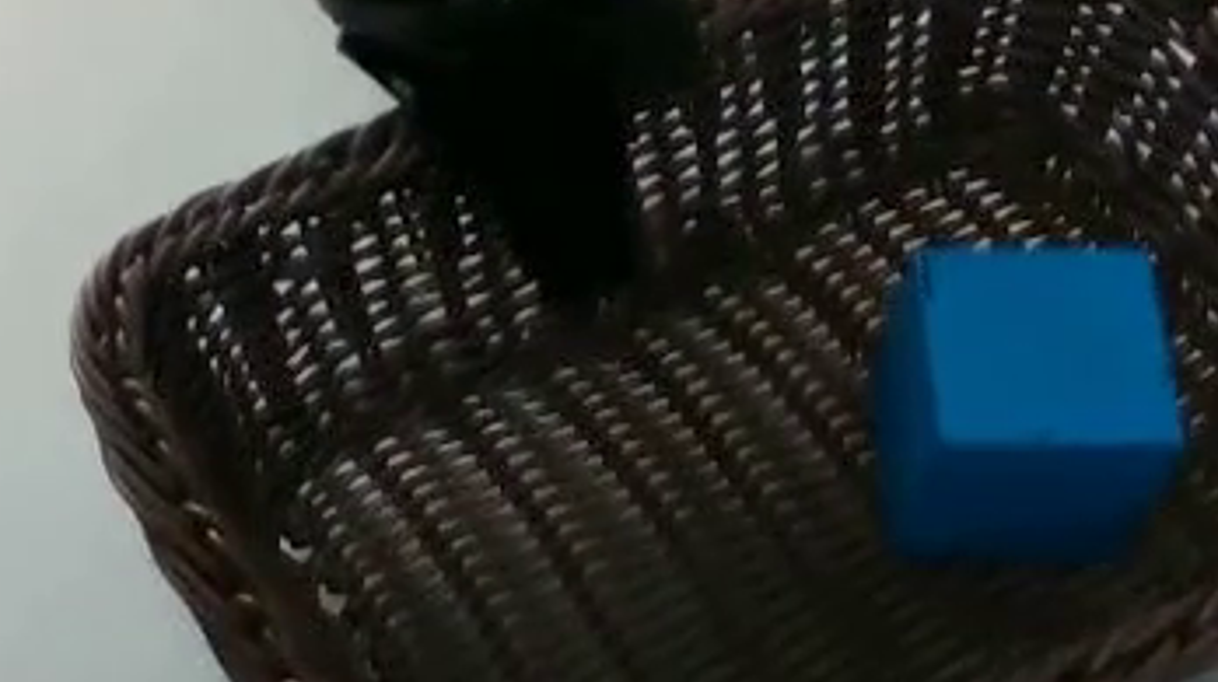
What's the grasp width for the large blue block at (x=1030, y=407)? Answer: 2.8 in wide.
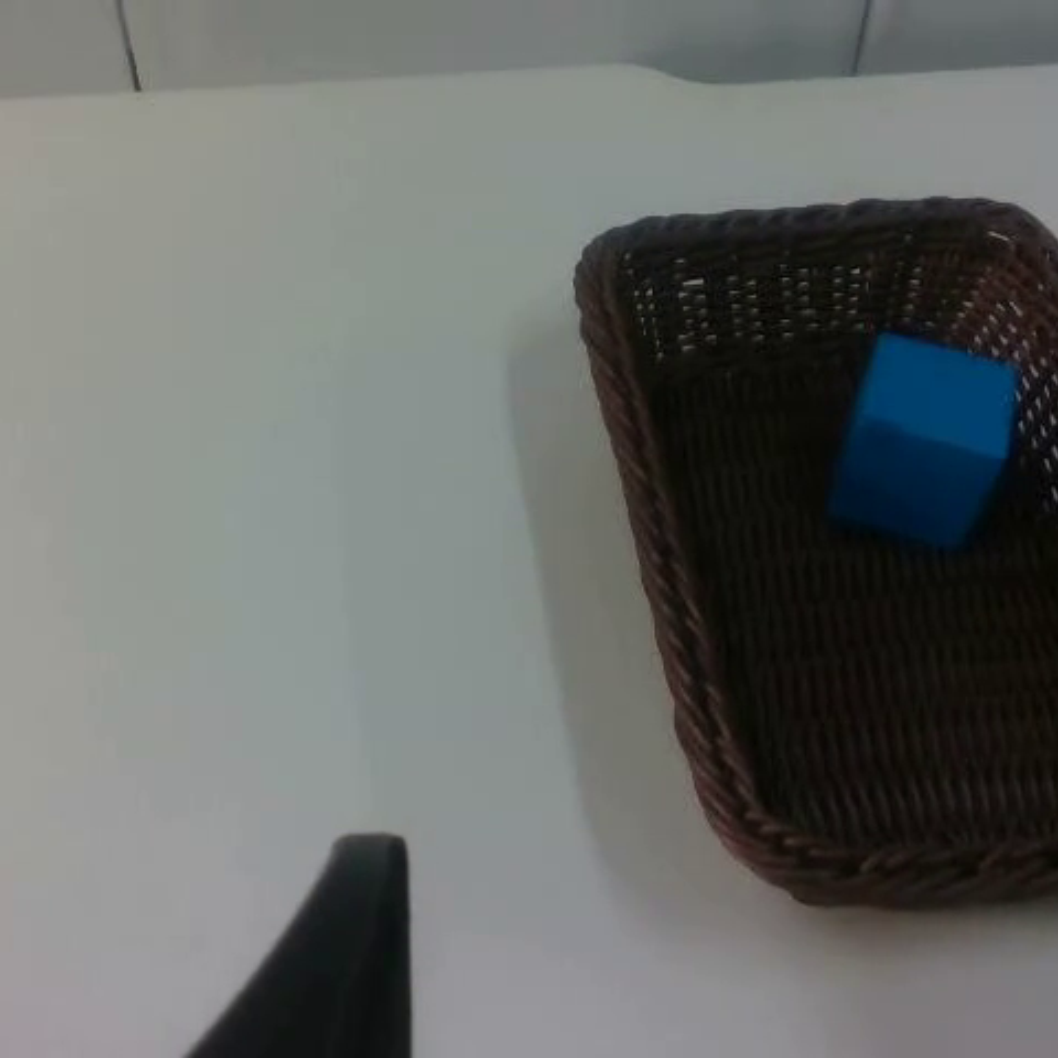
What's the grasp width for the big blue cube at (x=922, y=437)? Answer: 2.0 in wide.
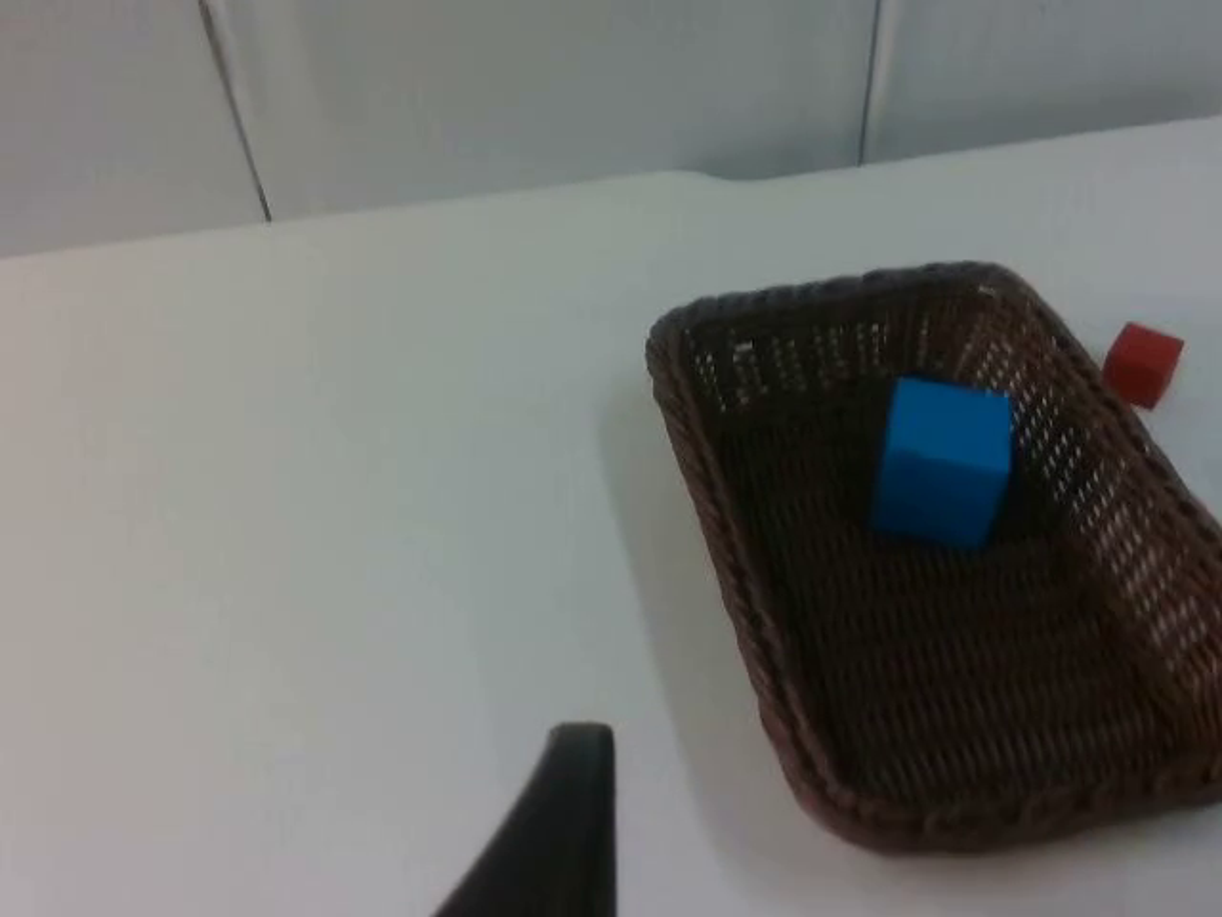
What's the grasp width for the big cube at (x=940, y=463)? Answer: 2.0 in wide.
